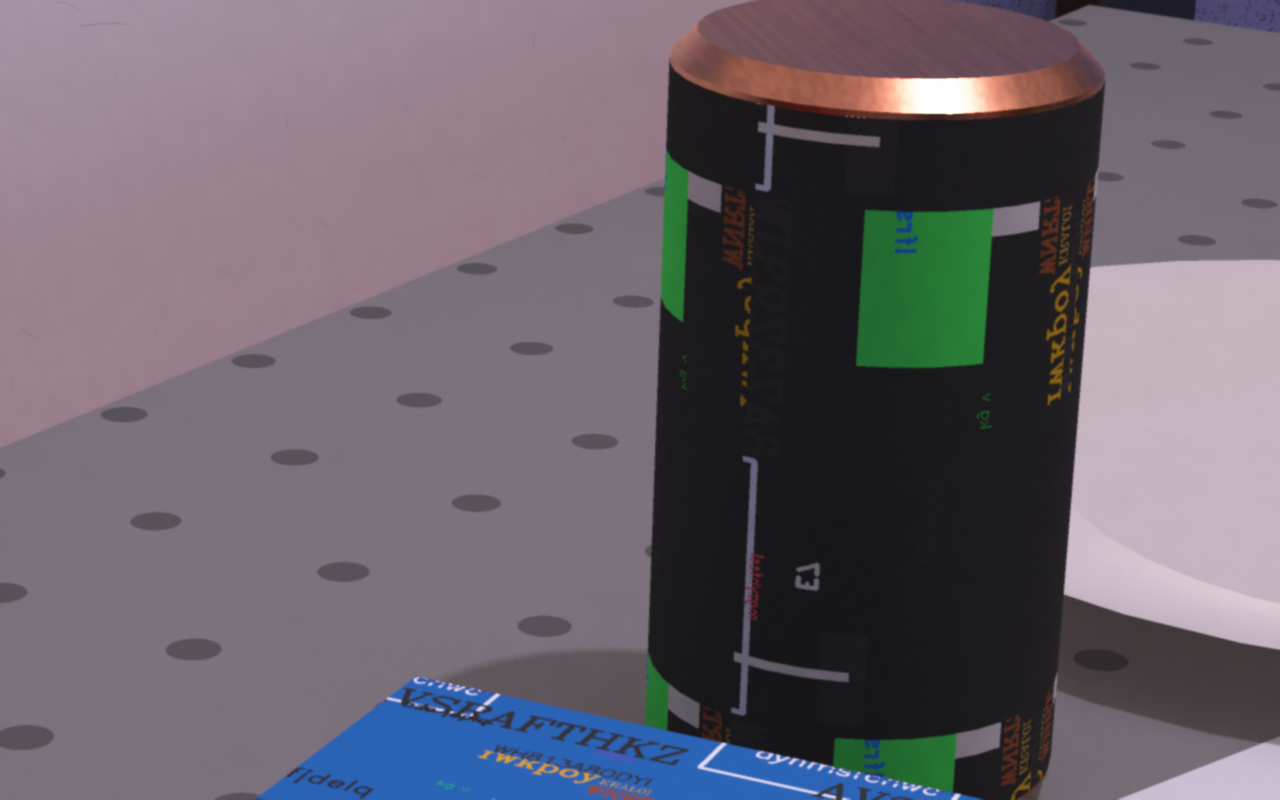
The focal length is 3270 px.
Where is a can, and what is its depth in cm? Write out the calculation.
Pixel: (871, 384)
Opposite edges: (658, 375), (1078, 409)
Size in the image = √((1078 − 658)² + (409 − 375)²) = 421 px
True size ≈ 6.5 cm
Distance from the camera = focal length × true size / size in the image = 3270 × 6.5 / 421 = 50.5 cm
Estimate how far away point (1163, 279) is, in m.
0.750
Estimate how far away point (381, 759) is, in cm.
44.2
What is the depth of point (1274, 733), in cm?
55.3
